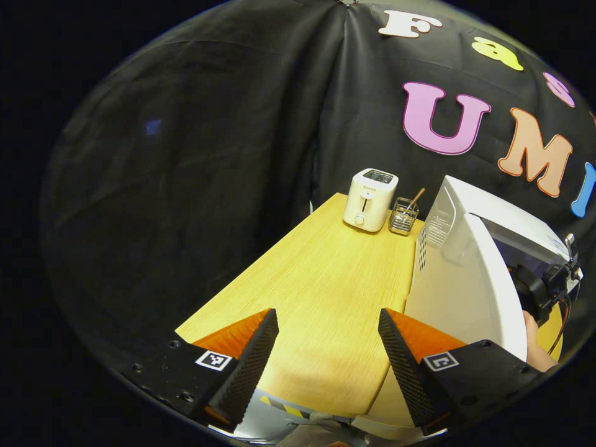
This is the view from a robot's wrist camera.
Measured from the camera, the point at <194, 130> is 12.9 inches away.
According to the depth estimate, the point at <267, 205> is 25.1 inches from the camera.
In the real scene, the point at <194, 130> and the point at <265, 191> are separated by 11.7 inches, point to point.
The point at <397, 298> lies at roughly 13.5 inches from the camera.
